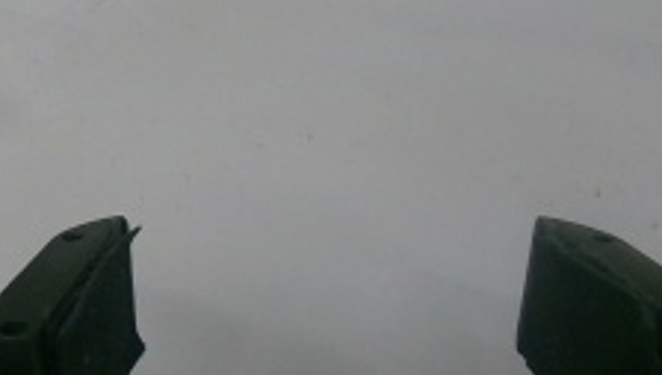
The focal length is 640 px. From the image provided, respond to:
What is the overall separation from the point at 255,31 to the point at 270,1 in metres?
0.018

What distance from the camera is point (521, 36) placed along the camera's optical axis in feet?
0.678

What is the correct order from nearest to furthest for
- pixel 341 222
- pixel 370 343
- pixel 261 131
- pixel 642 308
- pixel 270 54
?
pixel 642 308 < pixel 370 343 < pixel 341 222 < pixel 261 131 < pixel 270 54

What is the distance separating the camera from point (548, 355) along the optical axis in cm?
9.2

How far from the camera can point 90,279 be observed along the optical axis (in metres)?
0.078

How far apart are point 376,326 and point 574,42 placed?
117 mm

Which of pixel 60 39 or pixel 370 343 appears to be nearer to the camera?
pixel 370 343

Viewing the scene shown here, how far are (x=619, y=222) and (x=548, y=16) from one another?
86 millimetres

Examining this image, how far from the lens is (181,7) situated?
0.229 meters

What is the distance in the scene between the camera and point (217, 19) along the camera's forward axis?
0.730 ft

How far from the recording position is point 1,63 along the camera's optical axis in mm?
211

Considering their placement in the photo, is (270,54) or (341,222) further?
(270,54)

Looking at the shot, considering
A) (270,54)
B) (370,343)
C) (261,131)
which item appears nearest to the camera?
(370,343)

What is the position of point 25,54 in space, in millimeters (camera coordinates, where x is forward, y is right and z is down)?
(214, -104, -45)

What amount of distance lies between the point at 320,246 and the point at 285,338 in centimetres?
2.6

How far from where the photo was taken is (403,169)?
0.169m

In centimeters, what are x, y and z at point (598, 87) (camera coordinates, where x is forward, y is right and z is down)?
(18.9, 7.4, -2.8)

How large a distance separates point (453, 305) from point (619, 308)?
6.4 cm

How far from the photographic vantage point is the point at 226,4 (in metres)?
0.229

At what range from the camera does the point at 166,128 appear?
0.604ft

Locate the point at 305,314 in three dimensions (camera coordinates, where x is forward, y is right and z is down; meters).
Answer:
(0.139, -0.006, 0.028)

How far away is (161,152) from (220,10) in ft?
0.234

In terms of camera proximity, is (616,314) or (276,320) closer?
(616,314)
